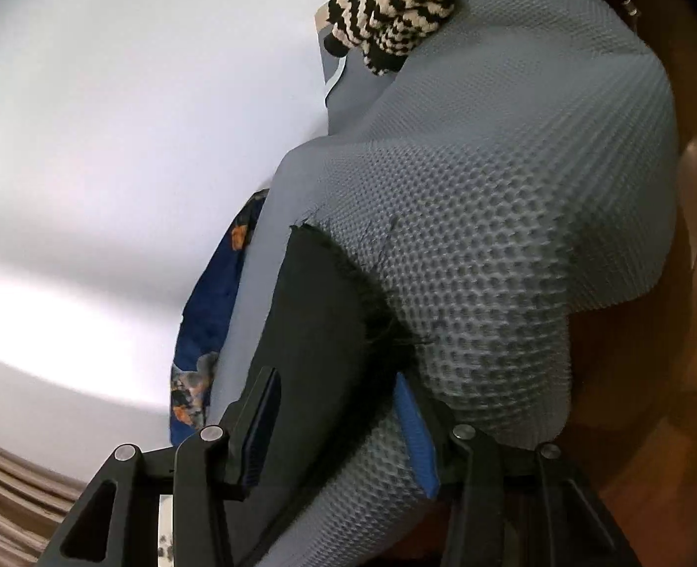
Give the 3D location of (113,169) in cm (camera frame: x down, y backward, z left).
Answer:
(-27.0, -50.5, 53.0)

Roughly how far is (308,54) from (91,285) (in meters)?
0.78

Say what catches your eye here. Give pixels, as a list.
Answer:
- pants (322, 336)
- grey bed cover (485, 207)

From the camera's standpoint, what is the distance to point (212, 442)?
0.230 feet

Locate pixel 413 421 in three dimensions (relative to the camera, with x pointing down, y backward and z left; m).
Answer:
(0.044, -0.090, -0.022)

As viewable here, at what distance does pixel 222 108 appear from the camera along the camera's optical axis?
54.3cm

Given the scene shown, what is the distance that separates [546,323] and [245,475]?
0.10m

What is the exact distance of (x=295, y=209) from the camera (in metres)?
0.34

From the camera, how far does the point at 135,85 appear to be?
1.444ft

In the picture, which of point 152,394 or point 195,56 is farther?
point 152,394

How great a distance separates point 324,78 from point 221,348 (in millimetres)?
675

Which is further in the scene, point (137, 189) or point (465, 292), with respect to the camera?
point (137, 189)

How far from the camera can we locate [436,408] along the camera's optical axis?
0.09 m

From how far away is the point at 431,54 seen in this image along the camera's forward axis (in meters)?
0.25

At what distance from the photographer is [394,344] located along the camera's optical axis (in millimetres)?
122

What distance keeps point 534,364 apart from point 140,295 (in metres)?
0.82

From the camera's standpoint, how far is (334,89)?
54.1cm

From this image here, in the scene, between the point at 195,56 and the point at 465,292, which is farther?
the point at 195,56
